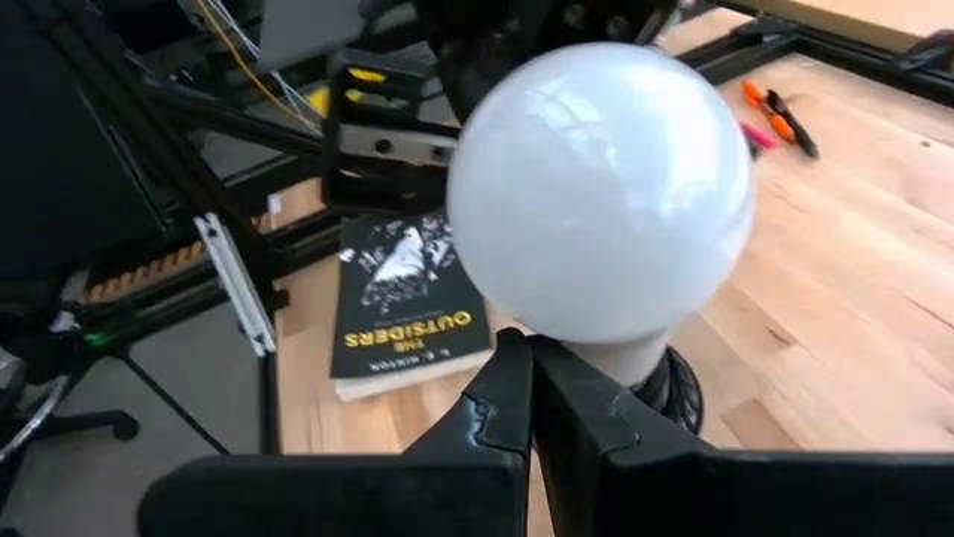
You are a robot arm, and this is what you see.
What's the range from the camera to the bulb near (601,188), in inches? Around 3.2 inches.
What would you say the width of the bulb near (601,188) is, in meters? It measures about 0.058 meters.
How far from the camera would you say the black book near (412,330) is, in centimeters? Approximately 43.0 centimeters.
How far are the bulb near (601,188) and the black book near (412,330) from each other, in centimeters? Best guess: 36.4 centimeters.
